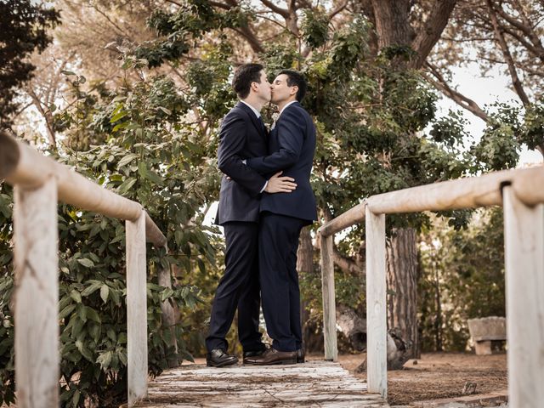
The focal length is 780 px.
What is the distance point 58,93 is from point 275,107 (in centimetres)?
936

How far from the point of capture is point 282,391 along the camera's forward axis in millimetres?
3307

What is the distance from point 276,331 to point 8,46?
10868 mm

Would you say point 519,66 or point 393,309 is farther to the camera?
point 519,66

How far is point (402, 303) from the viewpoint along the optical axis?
420 inches

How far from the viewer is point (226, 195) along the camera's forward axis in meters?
4.31

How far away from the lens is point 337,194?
768cm

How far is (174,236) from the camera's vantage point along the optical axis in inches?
193

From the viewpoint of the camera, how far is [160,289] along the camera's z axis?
4465 mm

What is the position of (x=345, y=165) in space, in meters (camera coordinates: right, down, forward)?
(0.79, -0.42, 8.34)

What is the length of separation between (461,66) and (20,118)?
9129mm

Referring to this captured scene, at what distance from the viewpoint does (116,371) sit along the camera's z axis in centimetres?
464

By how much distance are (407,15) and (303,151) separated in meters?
7.58

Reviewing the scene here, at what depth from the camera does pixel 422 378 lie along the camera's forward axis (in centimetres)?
891

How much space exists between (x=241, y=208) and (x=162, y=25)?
5.05 meters

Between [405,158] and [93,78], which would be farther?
[93,78]

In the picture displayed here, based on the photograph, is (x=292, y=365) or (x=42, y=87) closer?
(x=292, y=365)

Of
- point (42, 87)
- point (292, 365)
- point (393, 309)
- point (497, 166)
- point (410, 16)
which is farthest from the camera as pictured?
point (42, 87)

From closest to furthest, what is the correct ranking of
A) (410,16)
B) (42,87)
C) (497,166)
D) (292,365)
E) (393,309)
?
(292,365), (497,166), (393,309), (410,16), (42,87)

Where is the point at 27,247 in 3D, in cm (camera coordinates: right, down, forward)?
(-57, 10, 179)

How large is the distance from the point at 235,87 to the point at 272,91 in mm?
254

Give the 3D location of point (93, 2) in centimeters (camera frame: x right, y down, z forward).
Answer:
(-298, -338, 1297)

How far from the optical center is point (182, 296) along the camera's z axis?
14.5 feet
